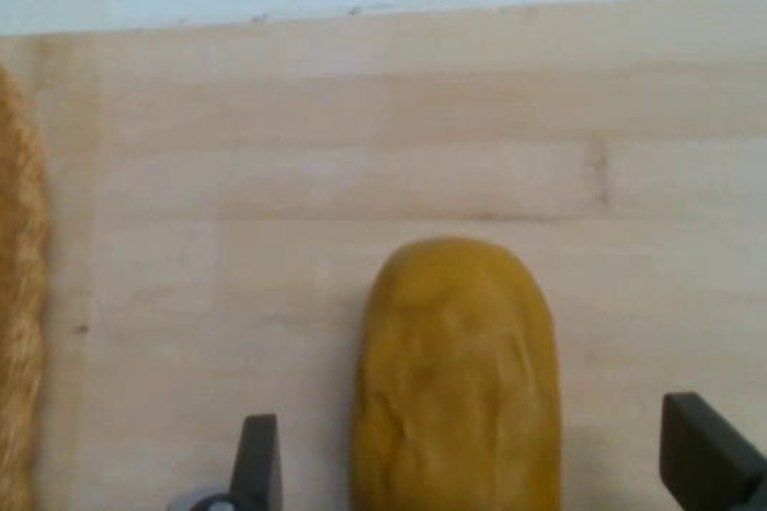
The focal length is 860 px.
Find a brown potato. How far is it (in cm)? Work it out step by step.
Location: (458, 395)
Opposite edges: (352, 406), (560, 406)
Size in the image = 560 - 352 = 208 px
Physical size ≈ 4.8 cm
Depth = focal length × physical size / size in the image = 860 × 4.8 / 208 = 19.8 cm
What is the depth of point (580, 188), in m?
0.260
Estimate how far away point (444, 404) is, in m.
0.198
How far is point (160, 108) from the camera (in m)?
0.295
